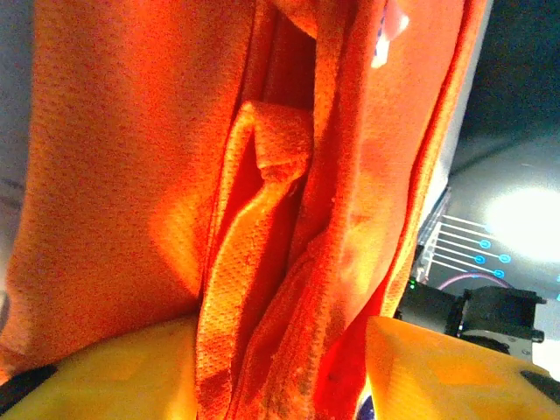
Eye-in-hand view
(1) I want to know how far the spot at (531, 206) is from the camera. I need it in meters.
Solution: 0.586 meters
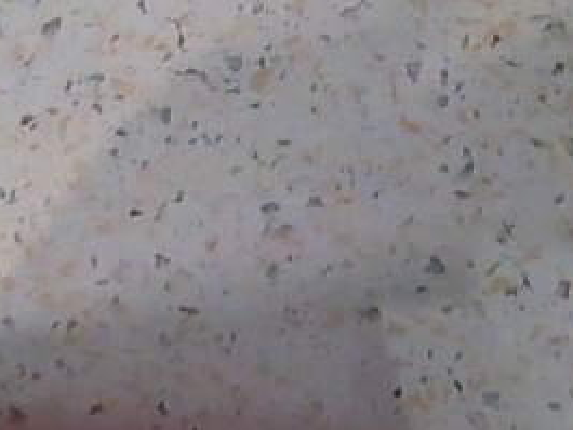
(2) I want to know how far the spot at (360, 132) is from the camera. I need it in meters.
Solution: 0.157 meters
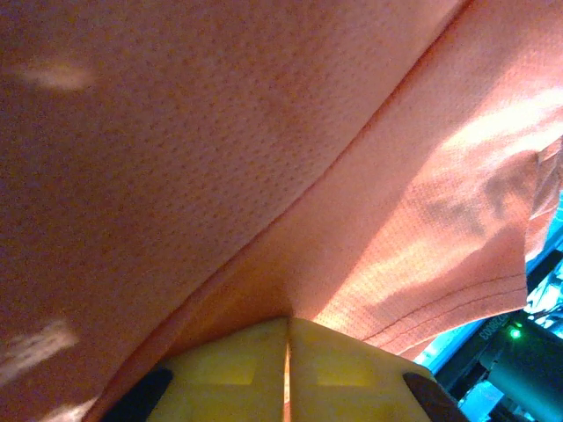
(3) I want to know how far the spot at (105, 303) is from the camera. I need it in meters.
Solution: 0.057 meters
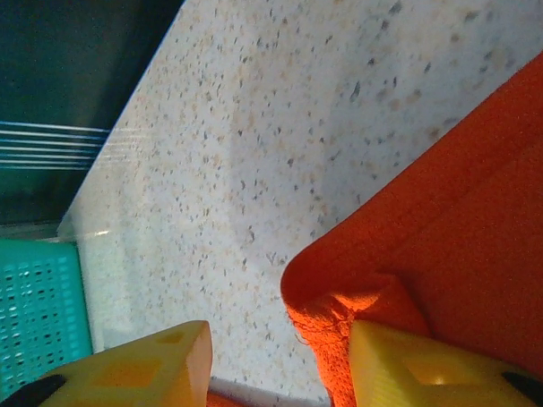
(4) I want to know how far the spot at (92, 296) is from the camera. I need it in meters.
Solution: 0.413 meters
